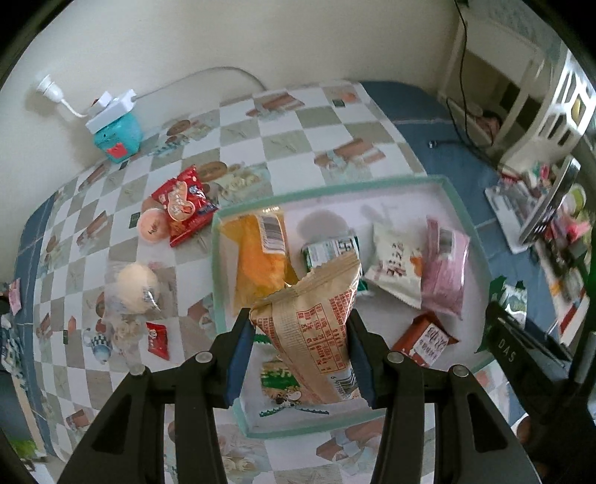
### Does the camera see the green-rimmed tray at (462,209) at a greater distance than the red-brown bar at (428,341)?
yes

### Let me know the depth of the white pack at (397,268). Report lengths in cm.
roughly 19.6 cm

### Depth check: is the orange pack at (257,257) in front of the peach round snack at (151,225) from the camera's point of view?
yes

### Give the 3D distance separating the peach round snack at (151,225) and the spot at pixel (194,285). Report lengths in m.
roughly 0.095 m

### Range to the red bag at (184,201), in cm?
roughly 24.6 cm

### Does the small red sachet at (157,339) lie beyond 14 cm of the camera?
yes

